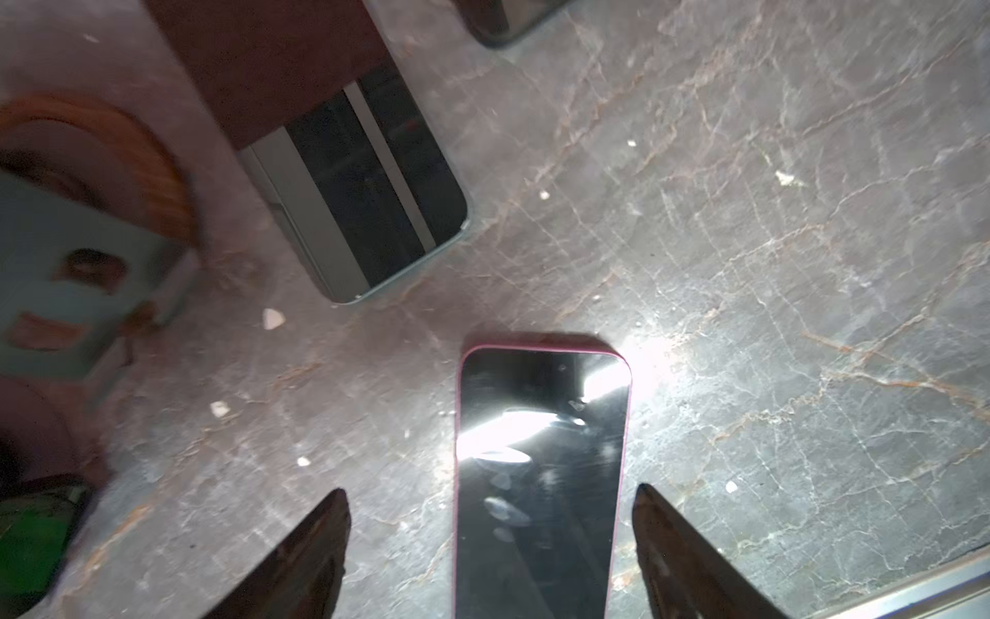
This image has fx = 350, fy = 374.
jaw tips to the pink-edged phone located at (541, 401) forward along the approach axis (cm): 5.1
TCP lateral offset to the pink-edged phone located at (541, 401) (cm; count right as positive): 2.2
